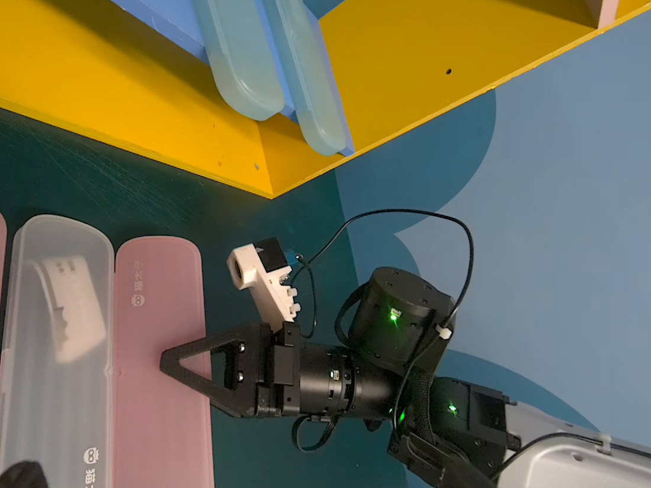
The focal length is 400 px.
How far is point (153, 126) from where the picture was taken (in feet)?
1.297

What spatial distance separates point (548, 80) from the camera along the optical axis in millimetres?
777

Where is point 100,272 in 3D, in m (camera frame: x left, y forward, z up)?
(0.181, 0.289, -0.022)

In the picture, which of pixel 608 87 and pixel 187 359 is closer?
pixel 187 359

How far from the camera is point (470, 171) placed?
81.4 centimetres

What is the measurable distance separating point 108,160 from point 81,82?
2.76 inches

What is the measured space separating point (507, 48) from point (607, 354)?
47.0 centimetres

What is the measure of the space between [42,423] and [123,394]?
0.203 ft

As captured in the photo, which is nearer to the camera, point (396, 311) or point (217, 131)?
point (396, 311)

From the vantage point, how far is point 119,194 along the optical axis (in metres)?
0.343

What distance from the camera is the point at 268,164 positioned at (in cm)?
59.6

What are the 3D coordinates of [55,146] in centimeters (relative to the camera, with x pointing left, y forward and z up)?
(22.9, 29.6, 7.7)

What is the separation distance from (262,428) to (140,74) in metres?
0.389

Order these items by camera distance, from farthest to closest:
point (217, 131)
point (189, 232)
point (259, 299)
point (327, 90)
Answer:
point (217, 131) > point (327, 90) > point (189, 232) > point (259, 299)

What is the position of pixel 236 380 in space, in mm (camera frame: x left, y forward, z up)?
(70, 298, -99)

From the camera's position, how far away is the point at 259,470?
16.31 inches

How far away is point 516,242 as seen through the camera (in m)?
0.767

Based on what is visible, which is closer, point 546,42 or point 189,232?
point 189,232

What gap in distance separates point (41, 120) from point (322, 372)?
30.3 centimetres

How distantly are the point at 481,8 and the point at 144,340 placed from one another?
18.89 inches

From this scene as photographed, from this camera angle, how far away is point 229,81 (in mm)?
277

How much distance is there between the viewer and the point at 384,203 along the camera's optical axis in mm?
882

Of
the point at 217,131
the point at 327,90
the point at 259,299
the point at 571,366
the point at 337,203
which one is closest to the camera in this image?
the point at 259,299
